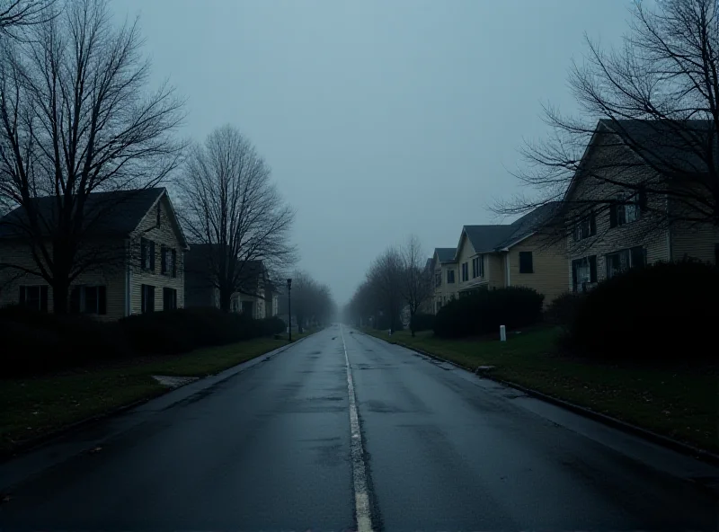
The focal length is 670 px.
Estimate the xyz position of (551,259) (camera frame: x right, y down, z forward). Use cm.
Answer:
(1355, -48, 4738)

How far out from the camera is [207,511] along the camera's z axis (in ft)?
20.8

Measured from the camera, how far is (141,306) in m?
38.4

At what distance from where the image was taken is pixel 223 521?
6.04 m

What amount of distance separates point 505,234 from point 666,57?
34265 mm

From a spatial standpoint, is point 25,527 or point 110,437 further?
point 110,437

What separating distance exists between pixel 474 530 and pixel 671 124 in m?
15.3

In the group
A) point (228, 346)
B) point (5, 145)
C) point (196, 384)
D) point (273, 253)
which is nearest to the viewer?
point (196, 384)

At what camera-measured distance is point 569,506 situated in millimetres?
6461

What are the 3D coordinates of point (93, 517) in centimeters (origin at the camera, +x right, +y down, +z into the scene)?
(-247, 233, 622)

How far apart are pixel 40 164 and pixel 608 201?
19.5m

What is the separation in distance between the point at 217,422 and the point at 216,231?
33.7 meters

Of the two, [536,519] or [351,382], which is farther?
[351,382]

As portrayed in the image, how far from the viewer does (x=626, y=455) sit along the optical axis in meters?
8.88

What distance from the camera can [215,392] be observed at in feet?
55.6

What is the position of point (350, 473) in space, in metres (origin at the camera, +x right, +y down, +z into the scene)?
(-0.11, 2.44, 7.89)

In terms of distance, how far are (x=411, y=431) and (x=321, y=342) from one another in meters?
40.4

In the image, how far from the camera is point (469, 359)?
25.1 metres

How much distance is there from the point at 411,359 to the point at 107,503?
74.9 feet

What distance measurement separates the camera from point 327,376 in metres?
20.9

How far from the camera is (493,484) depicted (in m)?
7.31

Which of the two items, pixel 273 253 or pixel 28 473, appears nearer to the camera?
pixel 28 473

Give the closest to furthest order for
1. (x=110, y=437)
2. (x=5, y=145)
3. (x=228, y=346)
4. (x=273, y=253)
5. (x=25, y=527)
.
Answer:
(x=25, y=527), (x=110, y=437), (x=5, y=145), (x=228, y=346), (x=273, y=253)
